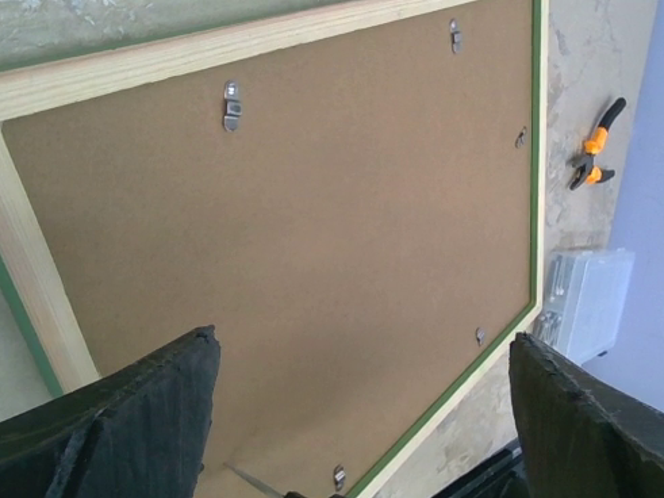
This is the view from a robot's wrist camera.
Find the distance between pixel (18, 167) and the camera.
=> 0.216 m from the camera.
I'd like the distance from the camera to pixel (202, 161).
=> I'd say 0.271 m.
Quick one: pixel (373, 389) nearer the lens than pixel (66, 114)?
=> no
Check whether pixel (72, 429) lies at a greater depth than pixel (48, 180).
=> no
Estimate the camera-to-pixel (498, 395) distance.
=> Pixel (498, 395) sits about 0.613 m away.
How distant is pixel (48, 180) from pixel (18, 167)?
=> Looks like 0.012 m.
